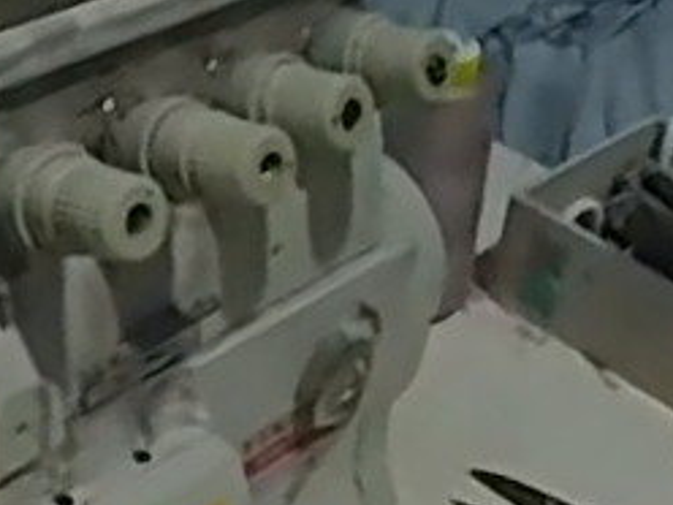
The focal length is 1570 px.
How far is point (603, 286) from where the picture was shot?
60.9cm

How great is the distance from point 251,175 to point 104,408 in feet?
0.282

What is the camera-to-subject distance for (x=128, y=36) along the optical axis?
34.0cm

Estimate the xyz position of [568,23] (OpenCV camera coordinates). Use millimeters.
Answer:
(302, -297, 2069)

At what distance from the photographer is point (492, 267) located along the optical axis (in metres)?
0.648

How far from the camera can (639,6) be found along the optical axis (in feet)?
6.611

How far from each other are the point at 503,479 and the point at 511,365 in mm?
67

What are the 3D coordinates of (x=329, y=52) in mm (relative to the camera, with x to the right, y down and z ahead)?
(-2, -47, 378)

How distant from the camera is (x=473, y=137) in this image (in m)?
0.594

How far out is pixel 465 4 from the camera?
2.100 metres

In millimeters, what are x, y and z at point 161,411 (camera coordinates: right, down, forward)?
(-44, 40, 390)

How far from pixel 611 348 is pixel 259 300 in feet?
0.829

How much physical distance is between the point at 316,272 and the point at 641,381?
0.234 meters

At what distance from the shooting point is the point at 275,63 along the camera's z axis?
1.167 ft

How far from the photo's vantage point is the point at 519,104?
208.9 centimetres

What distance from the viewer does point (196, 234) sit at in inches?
14.82

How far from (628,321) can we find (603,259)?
0.026 meters
